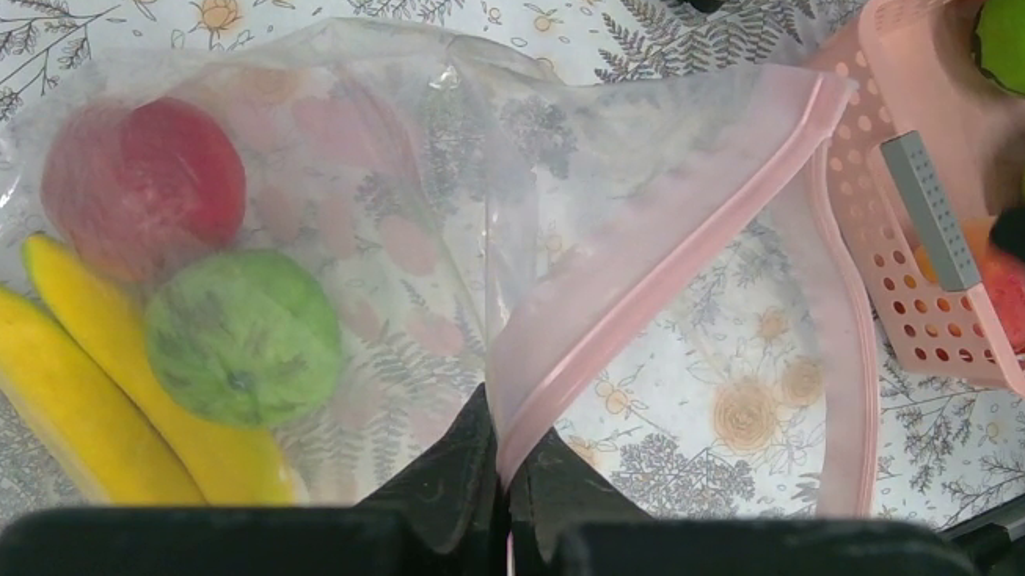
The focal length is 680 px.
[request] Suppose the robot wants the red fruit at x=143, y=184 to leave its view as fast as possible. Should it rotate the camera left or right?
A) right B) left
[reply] A) right
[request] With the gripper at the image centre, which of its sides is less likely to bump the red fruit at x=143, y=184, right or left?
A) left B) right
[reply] B) right
